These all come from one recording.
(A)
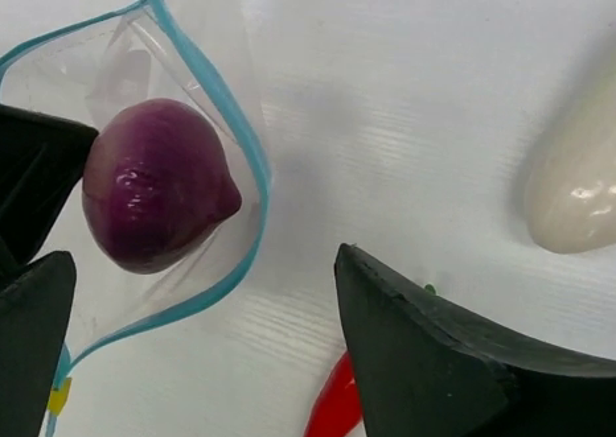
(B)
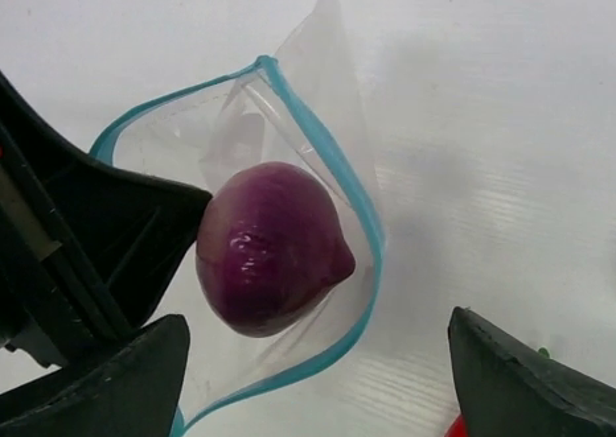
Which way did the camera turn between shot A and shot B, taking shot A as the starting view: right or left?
left
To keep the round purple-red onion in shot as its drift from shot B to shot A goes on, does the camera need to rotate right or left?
left
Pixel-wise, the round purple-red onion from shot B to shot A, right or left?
left
